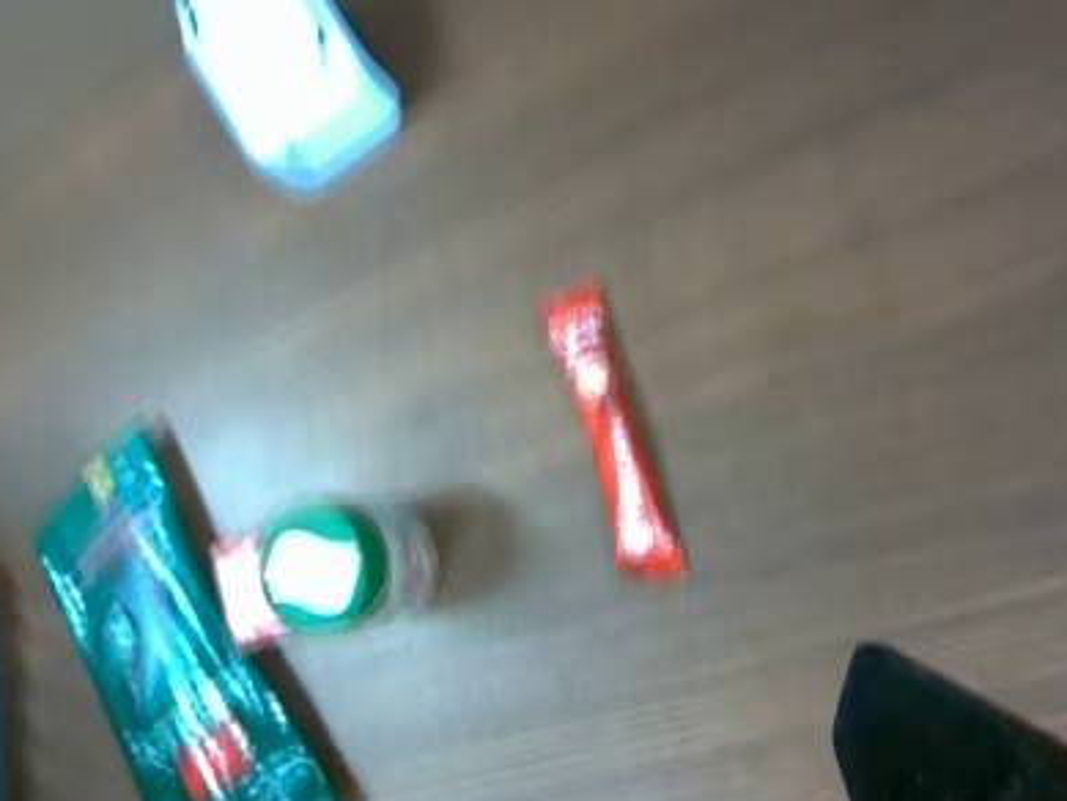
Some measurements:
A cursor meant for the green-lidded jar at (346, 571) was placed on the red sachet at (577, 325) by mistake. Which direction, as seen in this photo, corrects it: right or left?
left
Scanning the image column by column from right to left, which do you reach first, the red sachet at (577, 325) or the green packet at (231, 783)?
the red sachet
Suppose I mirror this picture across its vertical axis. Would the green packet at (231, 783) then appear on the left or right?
right
